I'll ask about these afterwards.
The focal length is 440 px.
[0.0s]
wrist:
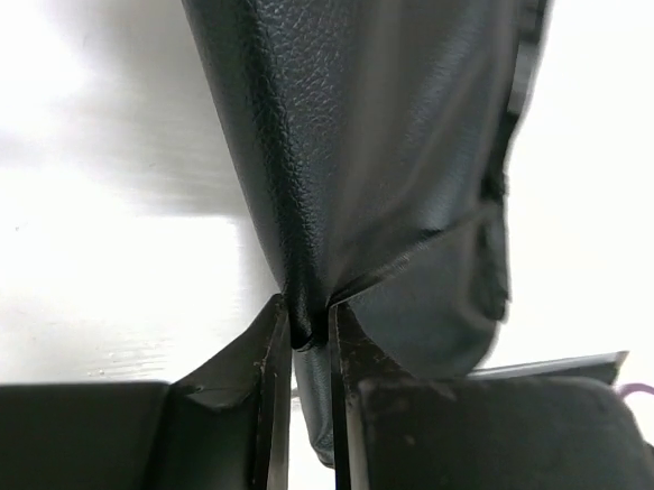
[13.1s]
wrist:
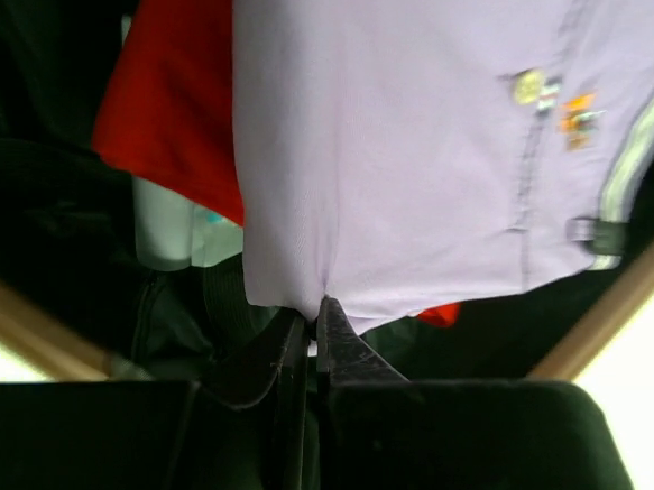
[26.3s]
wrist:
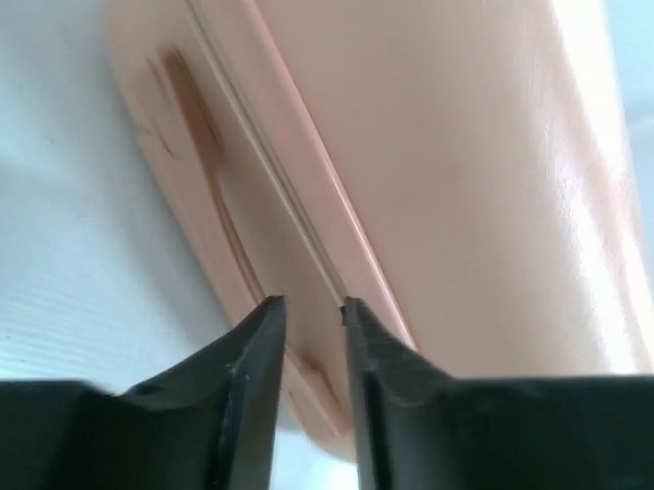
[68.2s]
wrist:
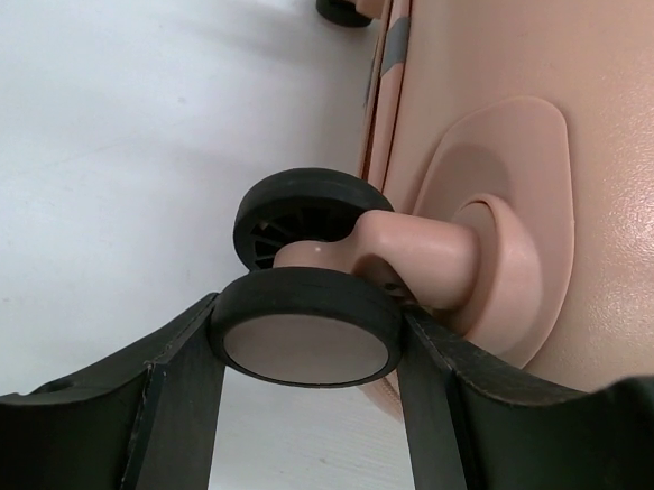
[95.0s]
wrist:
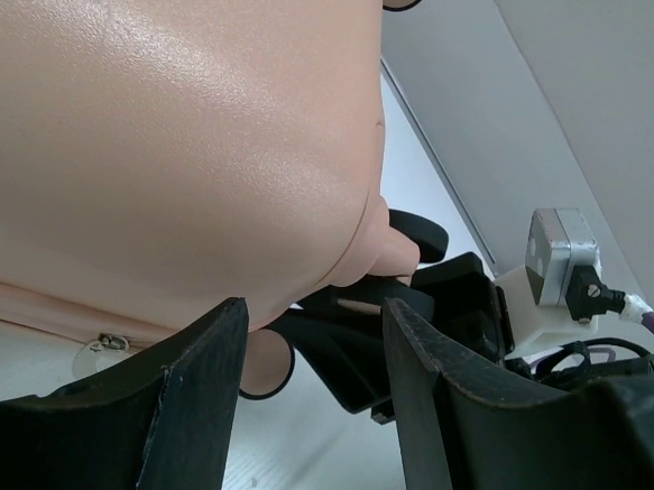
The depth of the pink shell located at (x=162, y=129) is 12.8 cm.
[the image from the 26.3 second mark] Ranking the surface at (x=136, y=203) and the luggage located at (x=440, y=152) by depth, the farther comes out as the surface at (x=136, y=203).
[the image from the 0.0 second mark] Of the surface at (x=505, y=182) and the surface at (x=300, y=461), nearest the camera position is the surface at (x=505, y=182).
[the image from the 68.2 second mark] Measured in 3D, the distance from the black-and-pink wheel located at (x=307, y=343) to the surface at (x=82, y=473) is 6.9 cm.
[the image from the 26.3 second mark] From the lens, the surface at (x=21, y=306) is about 19.1 cm away.
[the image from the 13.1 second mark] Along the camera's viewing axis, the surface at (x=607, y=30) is 23.9 cm out.
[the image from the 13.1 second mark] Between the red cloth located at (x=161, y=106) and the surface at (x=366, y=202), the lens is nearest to the red cloth located at (x=161, y=106).
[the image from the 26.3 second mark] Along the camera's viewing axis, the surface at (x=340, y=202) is 17.0 cm out.
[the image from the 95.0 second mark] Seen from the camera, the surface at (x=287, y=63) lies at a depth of 15.5 cm.
